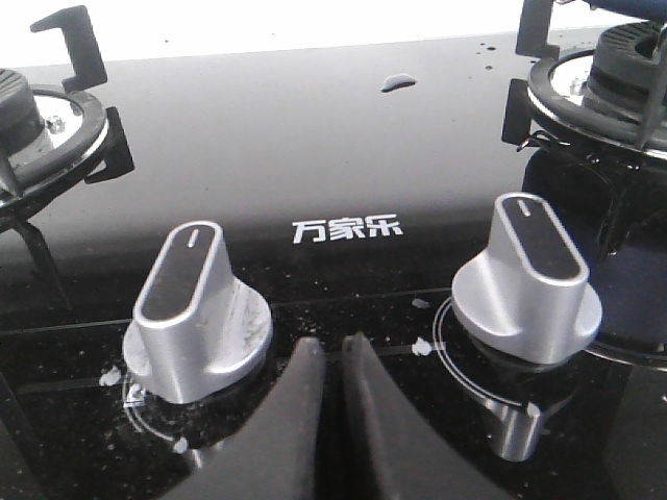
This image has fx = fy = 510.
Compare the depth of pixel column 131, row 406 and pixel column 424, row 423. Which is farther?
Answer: pixel column 131, row 406
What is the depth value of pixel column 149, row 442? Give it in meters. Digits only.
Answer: 0.146
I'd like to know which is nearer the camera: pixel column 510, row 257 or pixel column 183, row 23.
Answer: pixel column 510, row 257
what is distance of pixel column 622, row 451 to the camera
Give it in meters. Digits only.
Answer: 0.135
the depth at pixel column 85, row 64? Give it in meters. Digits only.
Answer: 0.352
